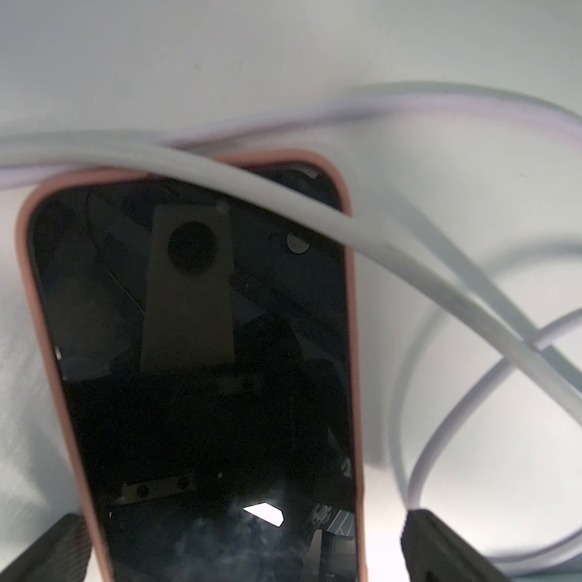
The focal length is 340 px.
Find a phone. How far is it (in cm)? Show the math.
Pixel: (204, 520)
Endpoints: (53, 394), (357, 381)
Span in pixels = √((357 − 53)² + (394 − 381)²) = 304 px
Actual span ≈ 7.9 cm
Depth = focal length × actual span ÷ span in pixels = 340 × 7.9 ÷ 304 = 8.8 cm
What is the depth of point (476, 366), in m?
0.105
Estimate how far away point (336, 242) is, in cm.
8.7
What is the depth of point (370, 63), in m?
0.082
